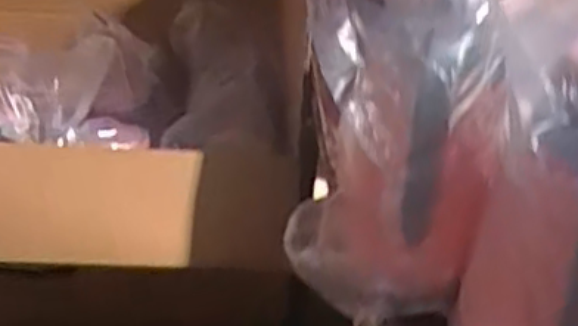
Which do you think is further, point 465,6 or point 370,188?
point 370,188

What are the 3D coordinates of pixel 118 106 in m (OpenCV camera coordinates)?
(-0.250, -0.083, 1.319)

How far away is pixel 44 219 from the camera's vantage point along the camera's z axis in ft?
4.09

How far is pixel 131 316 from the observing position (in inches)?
50.61

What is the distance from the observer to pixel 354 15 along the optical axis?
564mm

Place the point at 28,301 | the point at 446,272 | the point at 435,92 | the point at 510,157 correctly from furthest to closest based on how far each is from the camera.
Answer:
the point at 28,301
the point at 446,272
the point at 435,92
the point at 510,157

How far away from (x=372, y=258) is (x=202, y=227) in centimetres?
62.1

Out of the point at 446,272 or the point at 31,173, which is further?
the point at 31,173

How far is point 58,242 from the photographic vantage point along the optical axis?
50.27 inches

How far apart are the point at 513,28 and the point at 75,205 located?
2.579ft

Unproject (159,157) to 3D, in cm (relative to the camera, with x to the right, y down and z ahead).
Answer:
(-16.2, -0.8, 112.6)

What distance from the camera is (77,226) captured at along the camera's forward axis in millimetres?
1229

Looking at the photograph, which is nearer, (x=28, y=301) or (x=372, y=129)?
(x=372, y=129)

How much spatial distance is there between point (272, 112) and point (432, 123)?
607mm

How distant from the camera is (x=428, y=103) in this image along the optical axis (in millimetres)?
581

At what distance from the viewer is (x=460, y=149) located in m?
0.59

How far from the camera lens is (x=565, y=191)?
0.49 metres

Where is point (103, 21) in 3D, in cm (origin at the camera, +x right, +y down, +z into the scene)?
(-30.0, -23.0, 145.2)

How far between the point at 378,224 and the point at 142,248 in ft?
2.20

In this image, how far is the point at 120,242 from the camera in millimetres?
1257

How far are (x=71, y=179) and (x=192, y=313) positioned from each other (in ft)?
0.85

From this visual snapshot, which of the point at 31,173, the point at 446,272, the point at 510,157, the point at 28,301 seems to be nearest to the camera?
the point at 510,157

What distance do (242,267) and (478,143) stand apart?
25.43 inches
